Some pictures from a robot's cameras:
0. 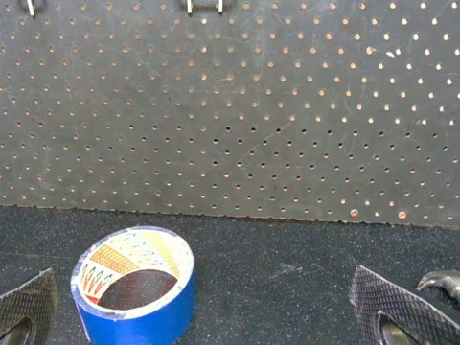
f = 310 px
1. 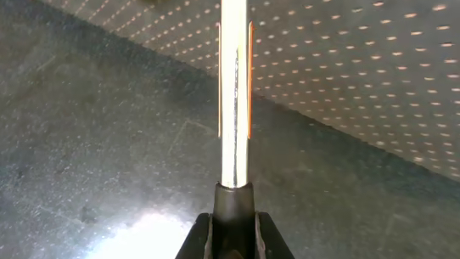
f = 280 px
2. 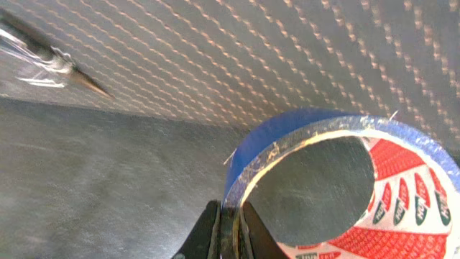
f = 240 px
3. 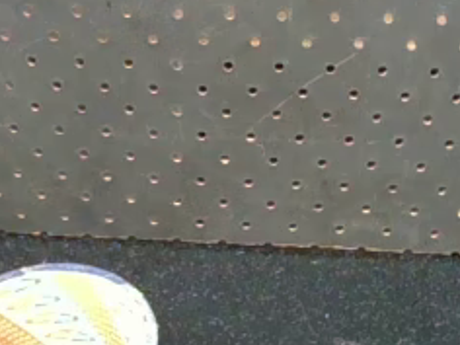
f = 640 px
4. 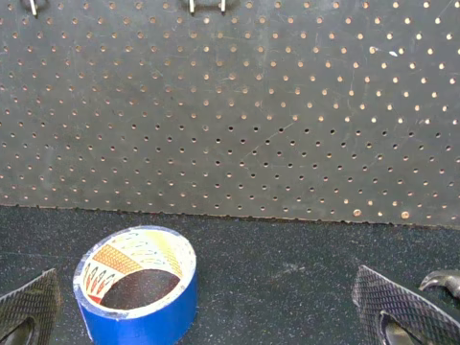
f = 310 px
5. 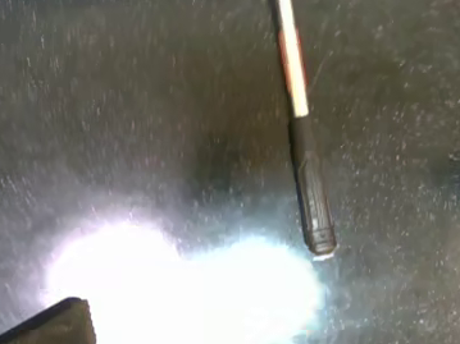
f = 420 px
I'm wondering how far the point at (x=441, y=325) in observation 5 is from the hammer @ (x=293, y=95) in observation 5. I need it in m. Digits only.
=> 0.177
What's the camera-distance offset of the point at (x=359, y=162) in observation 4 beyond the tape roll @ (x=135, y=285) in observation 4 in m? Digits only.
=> 0.059
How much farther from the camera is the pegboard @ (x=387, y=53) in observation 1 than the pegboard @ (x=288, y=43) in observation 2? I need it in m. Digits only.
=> 0.054
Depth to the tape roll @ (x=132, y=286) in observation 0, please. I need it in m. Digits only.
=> 0.273
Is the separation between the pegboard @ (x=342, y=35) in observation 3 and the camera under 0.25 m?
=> No.
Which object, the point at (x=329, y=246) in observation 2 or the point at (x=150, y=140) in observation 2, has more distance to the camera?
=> point at (x=150, y=140) in observation 2
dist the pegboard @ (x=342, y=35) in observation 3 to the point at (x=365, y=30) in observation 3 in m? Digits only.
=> 0.011
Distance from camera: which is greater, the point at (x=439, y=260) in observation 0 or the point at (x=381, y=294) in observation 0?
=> point at (x=439, y=260) in observation 0
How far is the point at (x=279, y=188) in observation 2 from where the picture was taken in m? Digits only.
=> 0.265
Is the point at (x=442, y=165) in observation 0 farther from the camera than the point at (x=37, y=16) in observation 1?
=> No.
